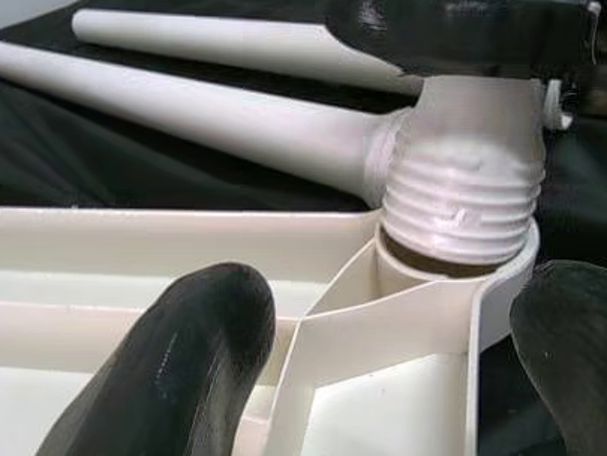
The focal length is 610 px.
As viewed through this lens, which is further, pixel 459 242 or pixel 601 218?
pixel 601 218

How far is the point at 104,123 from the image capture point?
390 mm

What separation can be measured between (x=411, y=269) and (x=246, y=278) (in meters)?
0.102

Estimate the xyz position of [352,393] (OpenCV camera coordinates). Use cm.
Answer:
(1.6, 5.2, 18.7)

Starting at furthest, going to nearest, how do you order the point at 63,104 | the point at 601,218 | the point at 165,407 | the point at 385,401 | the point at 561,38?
the point at 63,104
the point at 601,218
the point at 385,401
the point at 561,38
the point at 165,407

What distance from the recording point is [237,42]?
40.3 cm

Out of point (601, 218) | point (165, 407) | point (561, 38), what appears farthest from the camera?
point (601, 218)

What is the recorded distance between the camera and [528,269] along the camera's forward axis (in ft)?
0.618

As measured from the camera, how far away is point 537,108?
0.175 metres

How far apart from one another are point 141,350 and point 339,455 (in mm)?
120

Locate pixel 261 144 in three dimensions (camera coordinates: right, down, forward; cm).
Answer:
(-2.0, -4.1, 30.3)

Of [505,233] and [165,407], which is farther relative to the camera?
[505,233]

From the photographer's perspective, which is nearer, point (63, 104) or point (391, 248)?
point (391, 248)

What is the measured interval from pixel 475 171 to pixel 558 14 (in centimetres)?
5.7

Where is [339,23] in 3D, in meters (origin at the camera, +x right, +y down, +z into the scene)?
(0.009, -0.052, 0.157)

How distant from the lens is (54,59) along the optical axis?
16.80 inches

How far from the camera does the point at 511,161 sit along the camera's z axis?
0.179 m

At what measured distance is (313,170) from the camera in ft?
0.929

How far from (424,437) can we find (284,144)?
163 millimetres

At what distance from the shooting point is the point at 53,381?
0.205 m

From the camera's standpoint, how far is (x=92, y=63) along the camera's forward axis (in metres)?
0.401

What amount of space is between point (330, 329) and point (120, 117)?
24.9cm

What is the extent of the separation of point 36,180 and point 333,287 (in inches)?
9.76
